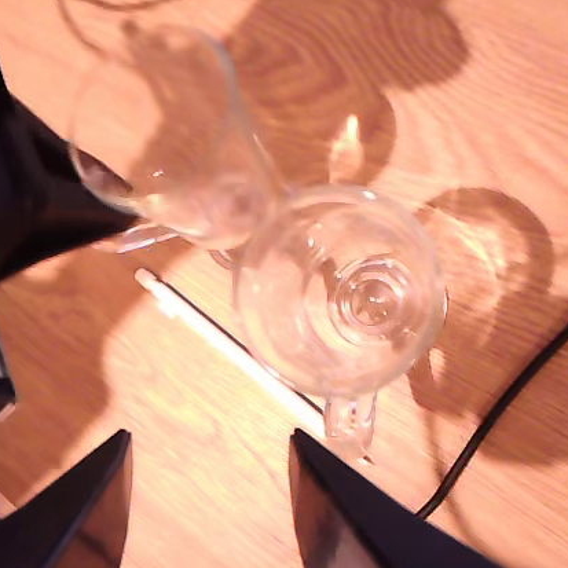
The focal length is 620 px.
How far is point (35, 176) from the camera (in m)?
0.16
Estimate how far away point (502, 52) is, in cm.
26.9
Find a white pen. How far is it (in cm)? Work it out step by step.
Position in the image: (173, 304)
Opposite edges: (135, 272), (323, 427)
Apparent size = sqrt((323 - 135)^2 + (427 - 272)^2) = 244 px
Real size ≈ 12.4 cm
Depth = focal length * real size / apparent size = 620 * 12.4 / 244 = 31.5 cm
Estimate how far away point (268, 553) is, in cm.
30.5
